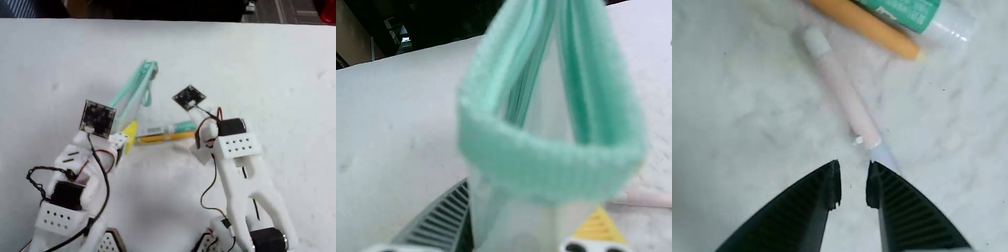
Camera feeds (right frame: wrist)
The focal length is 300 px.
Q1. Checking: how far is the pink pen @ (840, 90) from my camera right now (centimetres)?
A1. 16.7

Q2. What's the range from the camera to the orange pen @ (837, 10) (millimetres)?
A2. 149

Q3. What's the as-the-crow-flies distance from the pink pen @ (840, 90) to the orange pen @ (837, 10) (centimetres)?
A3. 4.1

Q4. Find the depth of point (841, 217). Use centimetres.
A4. 18.8

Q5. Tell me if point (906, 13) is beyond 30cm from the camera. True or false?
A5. false

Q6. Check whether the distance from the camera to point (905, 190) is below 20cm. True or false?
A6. true

